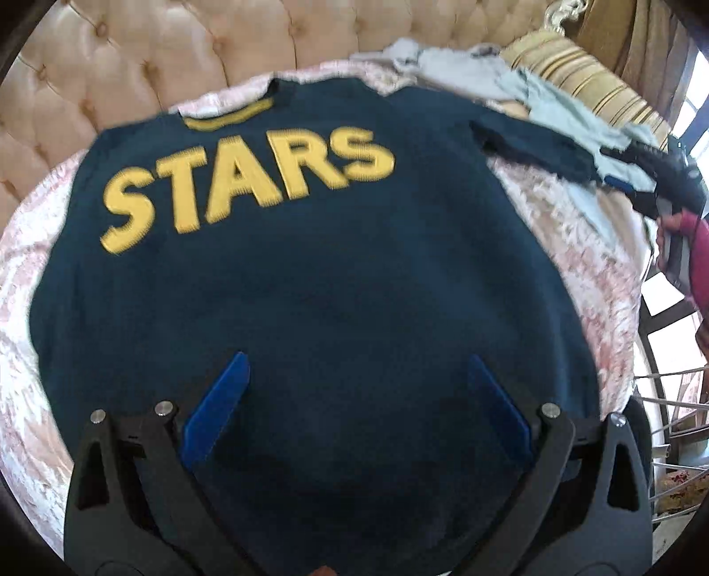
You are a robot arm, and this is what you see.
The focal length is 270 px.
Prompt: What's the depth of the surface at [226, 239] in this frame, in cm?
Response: Depth: 13.4 cm.

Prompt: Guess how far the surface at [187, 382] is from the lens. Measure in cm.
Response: The camera is 9.9 cm from the surface at [187, 382].

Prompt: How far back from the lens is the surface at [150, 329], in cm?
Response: Around 10.8 cm.

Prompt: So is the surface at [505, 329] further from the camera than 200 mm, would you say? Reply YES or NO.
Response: NO

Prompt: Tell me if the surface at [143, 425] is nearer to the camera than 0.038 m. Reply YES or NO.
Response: NO

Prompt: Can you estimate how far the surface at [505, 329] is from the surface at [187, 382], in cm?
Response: Roughly 15.5 cm.

